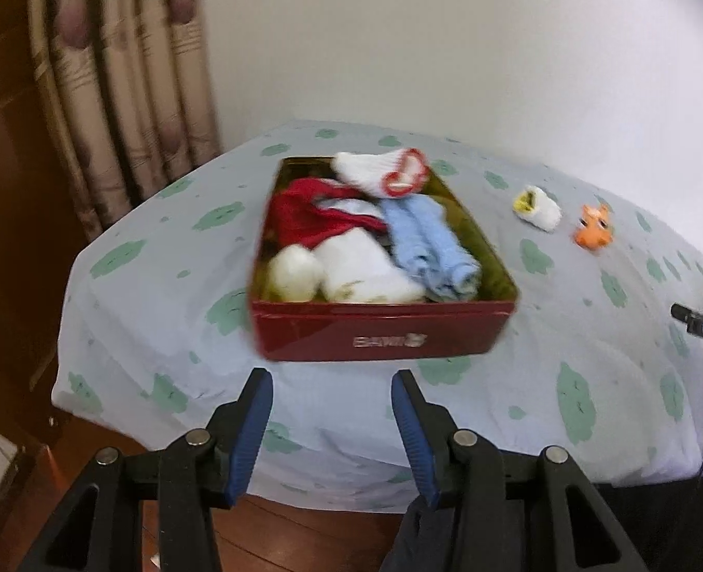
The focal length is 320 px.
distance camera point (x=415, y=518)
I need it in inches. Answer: about 9.1 inches
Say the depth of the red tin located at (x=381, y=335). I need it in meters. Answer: about 0.190 meters
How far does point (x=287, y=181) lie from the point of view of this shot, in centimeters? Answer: about 34.5 centimeters
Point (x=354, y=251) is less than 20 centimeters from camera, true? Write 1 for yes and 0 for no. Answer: 0
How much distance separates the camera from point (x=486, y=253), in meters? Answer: about 0.235 meters
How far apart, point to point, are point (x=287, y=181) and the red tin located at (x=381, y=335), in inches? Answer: about 9.1 inches
